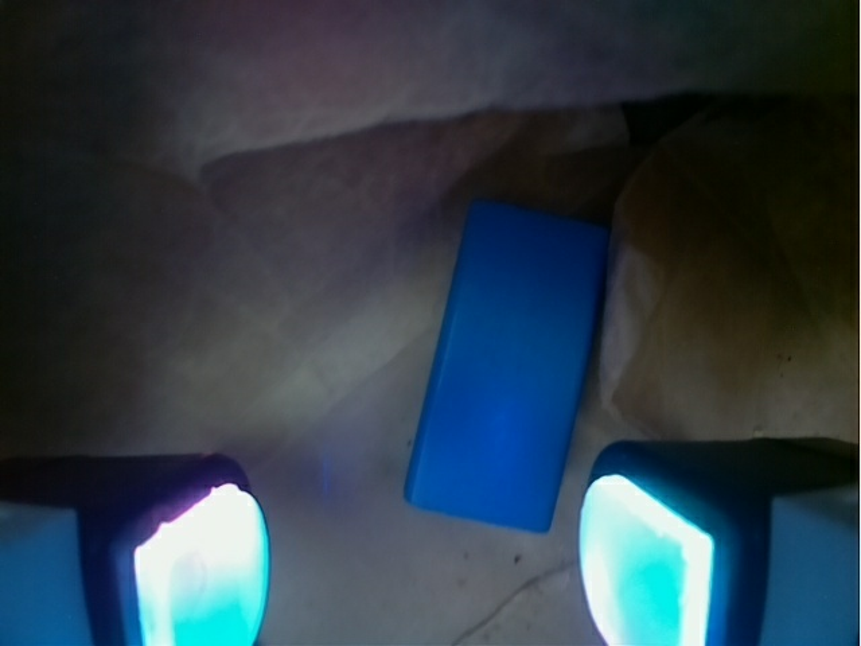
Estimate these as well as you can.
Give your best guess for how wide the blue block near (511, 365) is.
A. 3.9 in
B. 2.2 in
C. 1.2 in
C. 1.2 in
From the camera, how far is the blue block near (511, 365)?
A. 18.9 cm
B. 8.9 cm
B. 8.9 cm
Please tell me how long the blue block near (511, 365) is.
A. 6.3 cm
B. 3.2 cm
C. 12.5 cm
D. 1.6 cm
A. 6.3 cm
